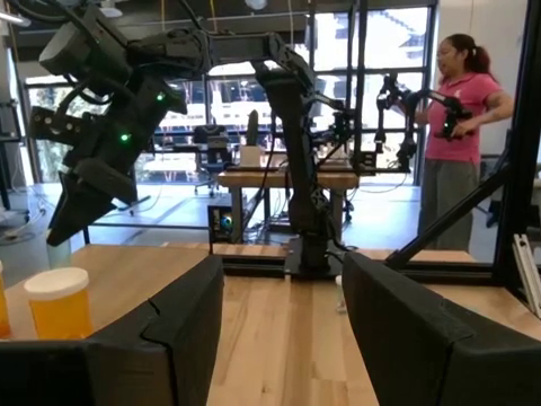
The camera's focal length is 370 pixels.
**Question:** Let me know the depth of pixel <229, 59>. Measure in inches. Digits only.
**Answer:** 19.2

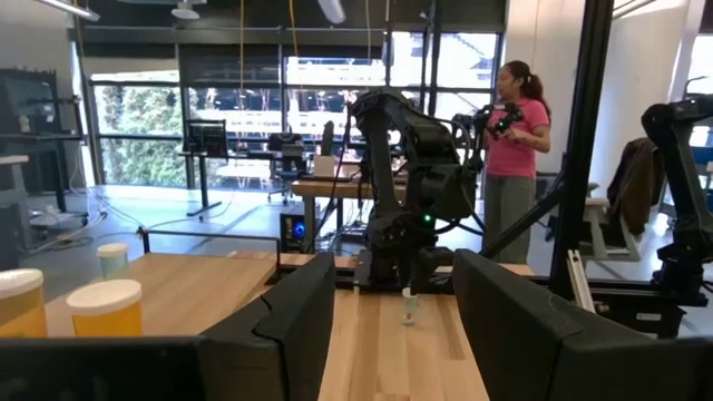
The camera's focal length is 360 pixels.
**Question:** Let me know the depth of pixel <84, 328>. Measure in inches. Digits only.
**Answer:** 9.8

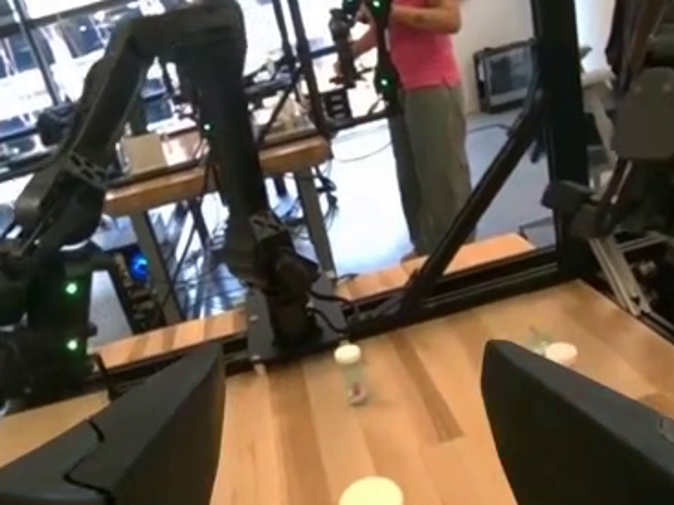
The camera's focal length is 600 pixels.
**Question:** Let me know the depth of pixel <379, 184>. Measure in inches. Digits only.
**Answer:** 153.3

